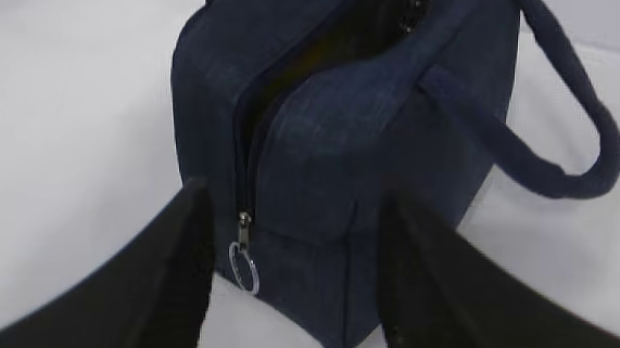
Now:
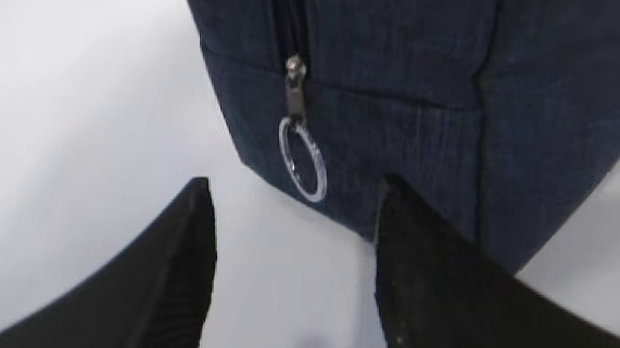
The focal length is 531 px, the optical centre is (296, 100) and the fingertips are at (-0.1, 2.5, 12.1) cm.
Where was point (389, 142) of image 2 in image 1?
[297, 265]
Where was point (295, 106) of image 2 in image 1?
[243, 239]
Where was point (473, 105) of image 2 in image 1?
[343, 249]
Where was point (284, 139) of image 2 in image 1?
[232, 254]
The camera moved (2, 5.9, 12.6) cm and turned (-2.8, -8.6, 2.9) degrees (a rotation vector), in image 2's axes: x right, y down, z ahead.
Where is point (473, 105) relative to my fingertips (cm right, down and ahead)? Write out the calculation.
Same point in image 1: (343, 249)
Lens distortion: small
With the camera's turn undone = (343, 249) rotated by (2.8, 8.6, -2.9) degrees = (431, 220)
Shift in y = 220 - 105 = 115 px
Pixels from centre = 220 - 100 = 120 px
Depth = (focal length * move down - pixels from centre * move ahead) / shift = (531 * 5.9 - 120 * 12.6) / 115 = (3132.9 - 1512) / 115 = 1620.9 / 115 = 14.1 cm
Right of the camera = (x - centre x) * depth / focal length = (473 - 296) * 14.1 / 531 = 4.7 cm
Down from the camera = (y - centre y) * depth / focal length = (105 - 100) * 14.1 / 531 = 0.1 cm
From the fingertips = (right, down, depth) - fingertips = (4.7, 0.1, 14.1) - (-0.1, 2.5, 12.1) = (4.8, -2.4, 2.0) cm
Between the fingers? no
